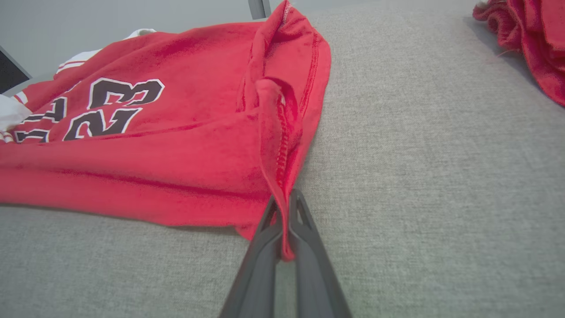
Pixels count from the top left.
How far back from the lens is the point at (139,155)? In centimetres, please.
13.6 centimetres
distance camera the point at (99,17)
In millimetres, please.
667 millimetres
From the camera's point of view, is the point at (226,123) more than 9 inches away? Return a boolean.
False
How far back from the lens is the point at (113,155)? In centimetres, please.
14.0 centimetres
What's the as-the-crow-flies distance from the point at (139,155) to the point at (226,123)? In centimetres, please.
6.0 centimetres
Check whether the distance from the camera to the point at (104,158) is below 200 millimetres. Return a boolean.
True
